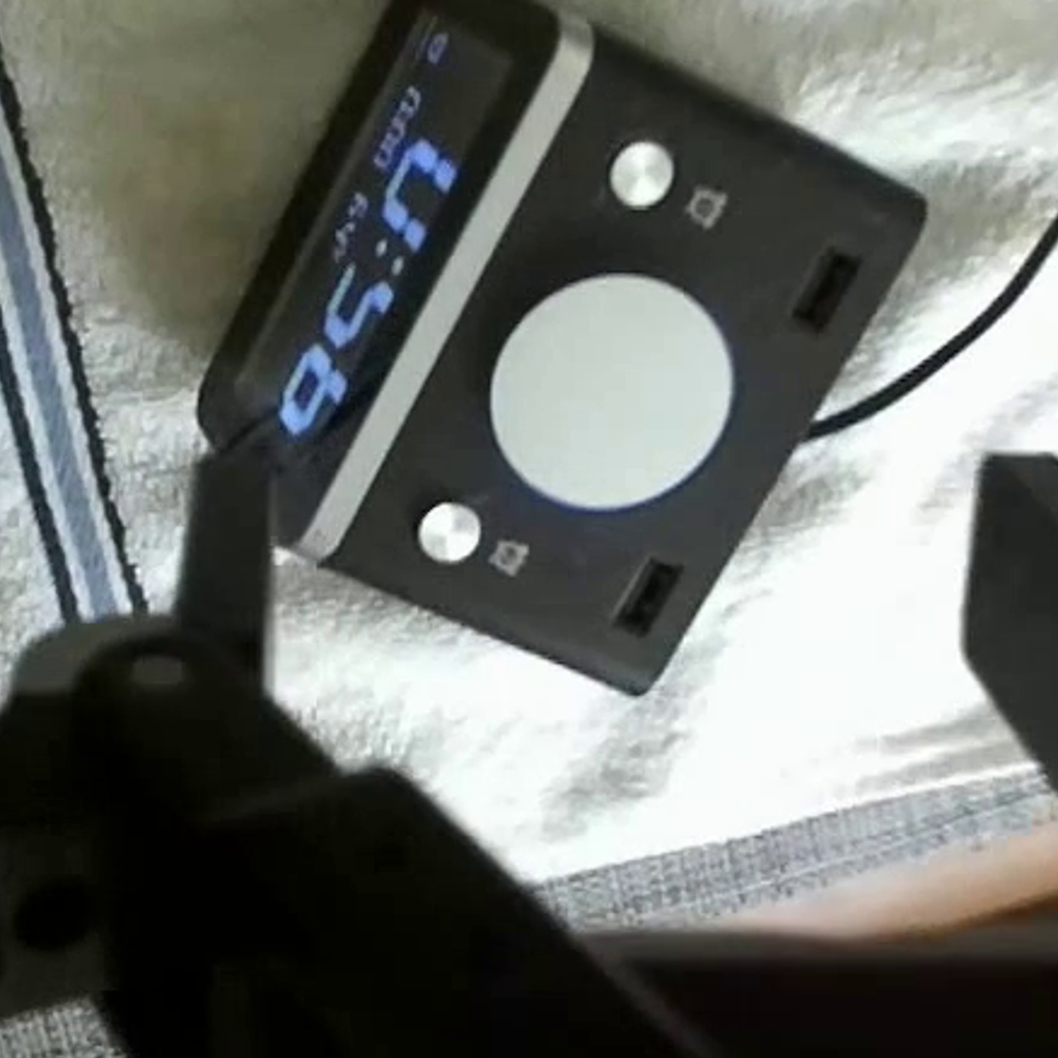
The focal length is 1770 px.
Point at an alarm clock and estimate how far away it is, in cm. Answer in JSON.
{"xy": [612, 394], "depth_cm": 27.8}
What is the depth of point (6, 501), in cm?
34.1
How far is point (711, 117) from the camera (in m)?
0.27
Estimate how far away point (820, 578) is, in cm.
36.9
